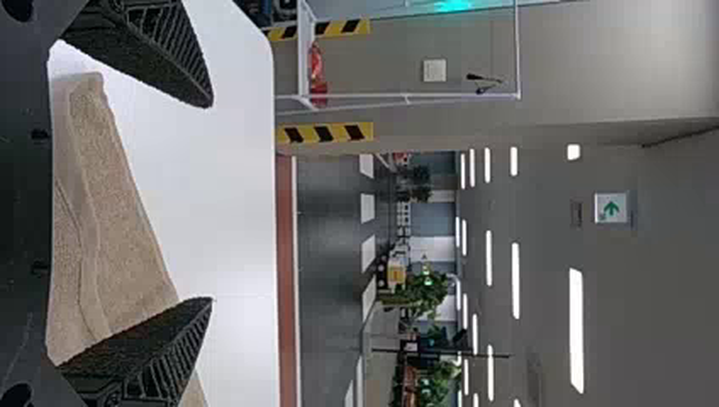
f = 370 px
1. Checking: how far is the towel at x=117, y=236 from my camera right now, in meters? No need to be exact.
Approximately 0.31 meters.
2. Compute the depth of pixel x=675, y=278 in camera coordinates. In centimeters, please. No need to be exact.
I'd say 242 centimeters.
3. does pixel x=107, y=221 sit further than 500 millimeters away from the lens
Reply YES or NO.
NO
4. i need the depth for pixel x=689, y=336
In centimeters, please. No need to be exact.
232 centimeters or so.
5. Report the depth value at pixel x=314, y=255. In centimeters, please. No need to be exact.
Roughly 385 centimeters.
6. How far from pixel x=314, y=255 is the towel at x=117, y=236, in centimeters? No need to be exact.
Estimated: 359 centimeters.
